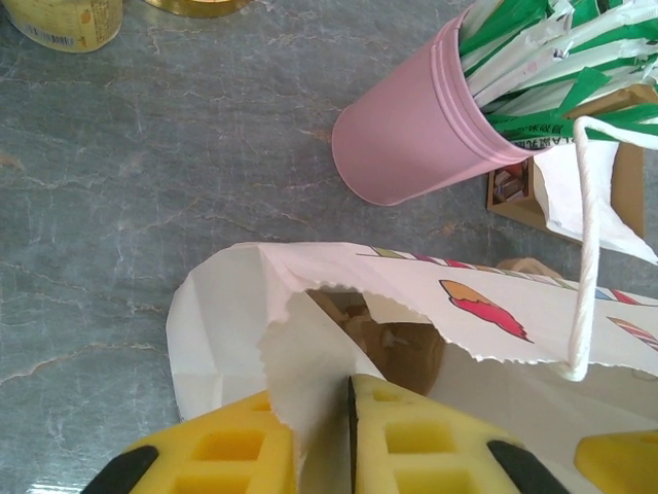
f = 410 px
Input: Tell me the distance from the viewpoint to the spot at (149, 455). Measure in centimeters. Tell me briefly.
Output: About 6.1 centimeters from the camera.
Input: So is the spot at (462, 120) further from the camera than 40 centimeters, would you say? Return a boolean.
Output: False
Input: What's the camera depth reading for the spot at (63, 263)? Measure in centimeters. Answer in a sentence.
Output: The spot at (63, 263) sits about 26.7 centimeters away.
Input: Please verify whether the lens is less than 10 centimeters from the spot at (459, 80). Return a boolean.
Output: False
